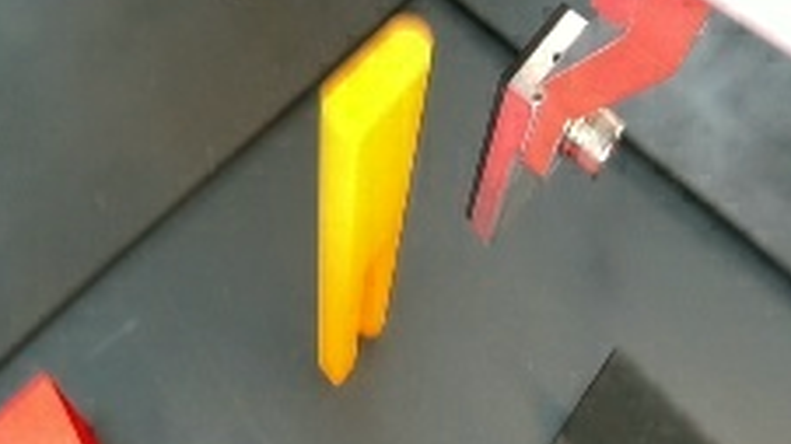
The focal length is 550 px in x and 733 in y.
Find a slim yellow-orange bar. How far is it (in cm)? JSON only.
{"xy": [372, 106], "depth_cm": 15.5}
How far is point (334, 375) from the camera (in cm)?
26.5
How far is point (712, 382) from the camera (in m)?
0.277
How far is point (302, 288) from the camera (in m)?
0.296
